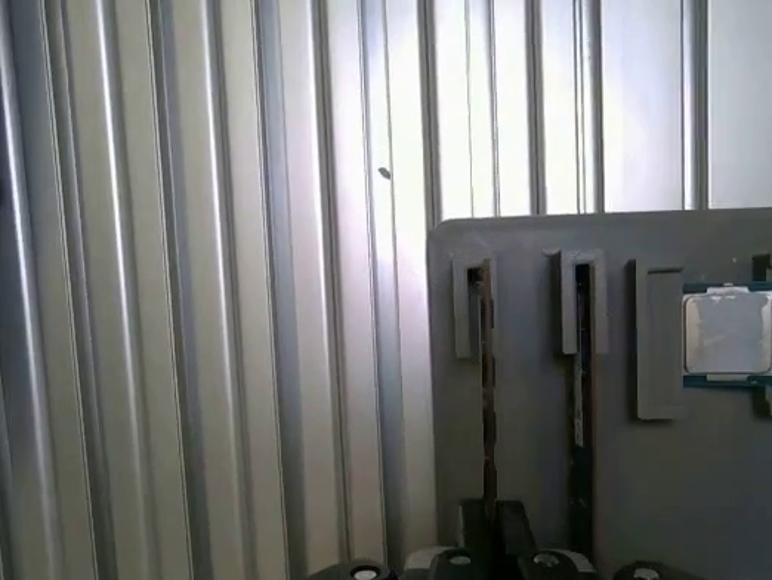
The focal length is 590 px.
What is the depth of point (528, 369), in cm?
21.6
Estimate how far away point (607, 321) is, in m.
0.213
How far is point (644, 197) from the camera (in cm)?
21.8
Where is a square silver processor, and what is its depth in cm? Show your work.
Pixel: (731, 321)
Opposite edges: (731, 286), (731, 379)
Size in the image = 379 − 286 = 93 px
Physical size ≈ 3.3 cm
Depth = focal length × physical size / size in the image = 590 × 3.3 / 93 = 20.9 cm
